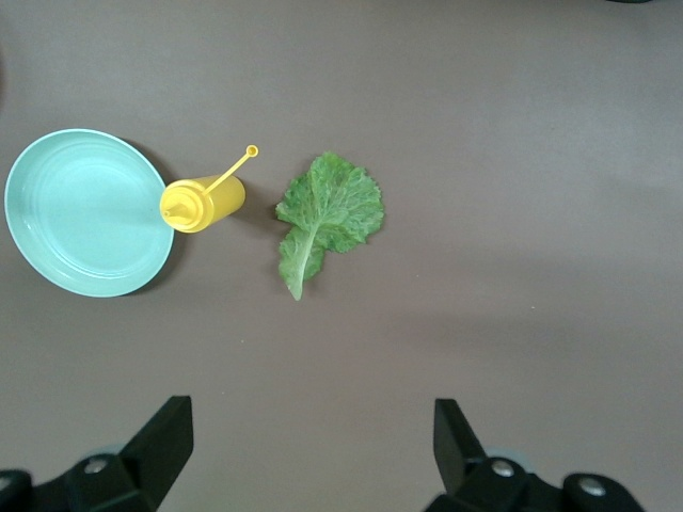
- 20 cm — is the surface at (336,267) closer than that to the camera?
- nope
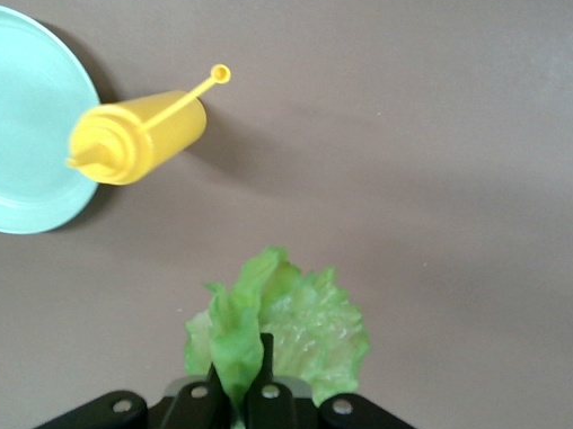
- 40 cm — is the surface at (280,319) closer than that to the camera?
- yep
